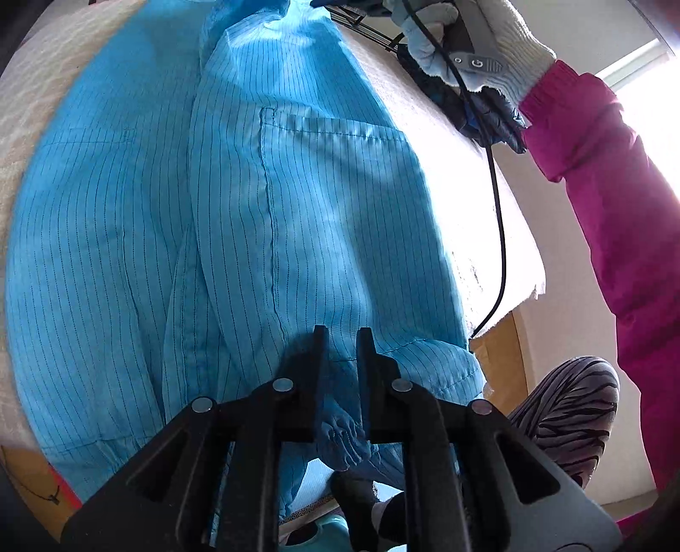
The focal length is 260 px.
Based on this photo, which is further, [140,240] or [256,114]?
[256,114]

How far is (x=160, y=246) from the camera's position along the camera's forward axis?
9.5 centimetres

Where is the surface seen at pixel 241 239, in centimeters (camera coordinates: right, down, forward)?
(-4.3, -1.3, 10.8)

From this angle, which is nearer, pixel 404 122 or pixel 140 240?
pixel 140 240

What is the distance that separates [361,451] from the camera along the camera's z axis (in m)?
0.098

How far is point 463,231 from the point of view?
265 mm

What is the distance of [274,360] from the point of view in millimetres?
96

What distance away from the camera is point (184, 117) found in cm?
11.8

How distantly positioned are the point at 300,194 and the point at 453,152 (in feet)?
1.091

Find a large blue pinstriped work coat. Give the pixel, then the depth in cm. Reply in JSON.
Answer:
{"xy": [297, 212], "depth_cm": 13.2}

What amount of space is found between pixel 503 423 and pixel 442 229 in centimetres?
20.8

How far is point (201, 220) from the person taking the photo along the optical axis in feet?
0.339

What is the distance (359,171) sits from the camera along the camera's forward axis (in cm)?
16.8

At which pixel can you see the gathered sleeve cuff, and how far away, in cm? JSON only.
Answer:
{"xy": [342, 437], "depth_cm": 9.9}

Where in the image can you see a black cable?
(501, 237)

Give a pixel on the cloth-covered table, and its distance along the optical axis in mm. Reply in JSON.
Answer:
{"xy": [468, 191], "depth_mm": 323}

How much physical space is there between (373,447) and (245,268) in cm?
10.0

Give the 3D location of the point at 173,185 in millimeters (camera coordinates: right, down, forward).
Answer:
(-82, -42, 106)

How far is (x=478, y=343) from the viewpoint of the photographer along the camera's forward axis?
817 mm

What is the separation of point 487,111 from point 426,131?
0.209m

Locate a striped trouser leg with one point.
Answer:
(565, 407)

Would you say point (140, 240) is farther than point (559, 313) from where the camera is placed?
No
